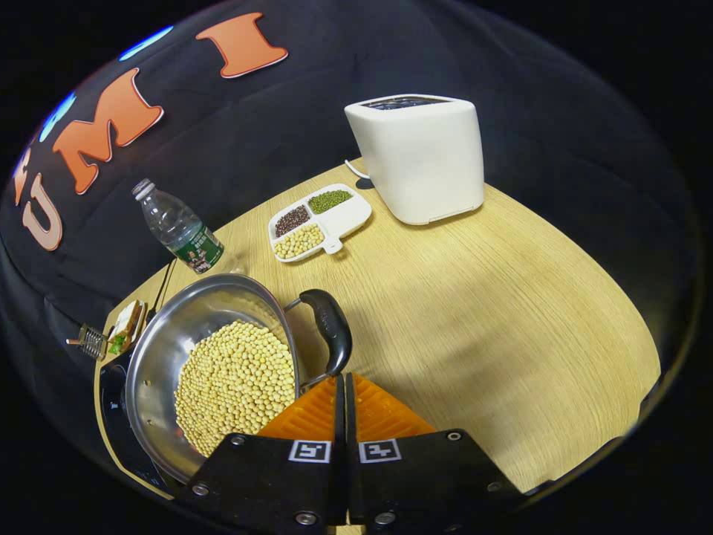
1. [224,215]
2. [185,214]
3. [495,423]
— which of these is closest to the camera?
[495,423]

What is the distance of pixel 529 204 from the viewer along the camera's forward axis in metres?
0.561

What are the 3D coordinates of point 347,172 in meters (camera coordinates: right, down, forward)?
(-0.015, -0.223, 0.455)

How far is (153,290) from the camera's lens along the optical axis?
17.04 inches

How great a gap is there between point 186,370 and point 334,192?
0.375 meters

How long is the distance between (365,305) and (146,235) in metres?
0.659

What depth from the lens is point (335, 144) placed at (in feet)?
1.717

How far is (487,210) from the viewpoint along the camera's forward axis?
25.6cm

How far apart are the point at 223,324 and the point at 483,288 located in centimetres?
28.9

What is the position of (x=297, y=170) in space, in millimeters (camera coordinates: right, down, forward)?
(-144, -276, 538)

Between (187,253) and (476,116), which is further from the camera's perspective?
(187,253)

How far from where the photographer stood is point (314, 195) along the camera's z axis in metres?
0.393

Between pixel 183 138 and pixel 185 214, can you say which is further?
pixel 183 138

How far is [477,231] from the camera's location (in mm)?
240

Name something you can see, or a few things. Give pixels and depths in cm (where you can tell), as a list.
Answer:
- toaster (418, 159): 19.8 cm
- water bottle (177, 226)
- wooden table (495, 312): 17.5 cm
- pot (214, 363): 21.8 cm

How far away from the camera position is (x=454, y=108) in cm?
15.6

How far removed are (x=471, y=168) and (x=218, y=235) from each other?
515 mm

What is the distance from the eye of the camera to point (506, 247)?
0.213 m
